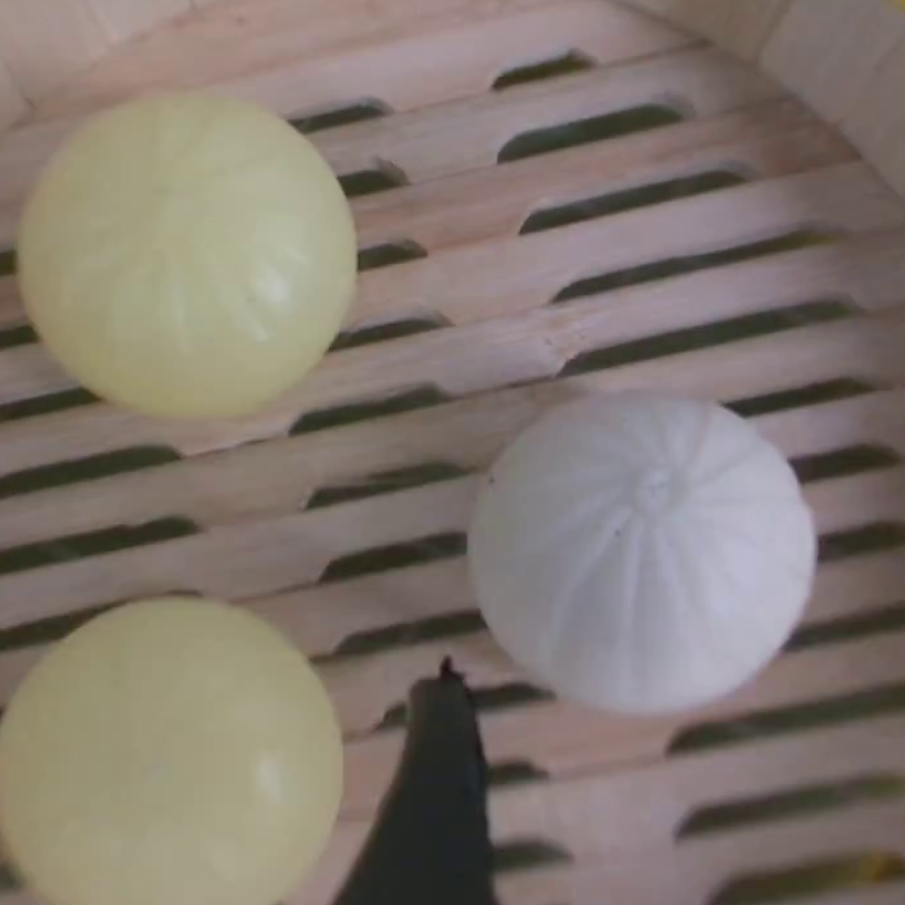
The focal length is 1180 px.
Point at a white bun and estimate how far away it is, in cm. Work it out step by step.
Location: (641, 551)
Edges: (468, 554), (817, 554)
Span in pixels = 817 − 468 = 349 px
True span ≈ 5.0 cm
Distance = focal length × true span ÷ span in pixels = 1180 × 5.0 ÷ 349 = 16.9 cm
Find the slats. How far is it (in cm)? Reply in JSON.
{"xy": [355, 447], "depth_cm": 21.3}
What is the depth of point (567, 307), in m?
0.21
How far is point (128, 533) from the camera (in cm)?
21.6
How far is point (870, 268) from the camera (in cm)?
20.4
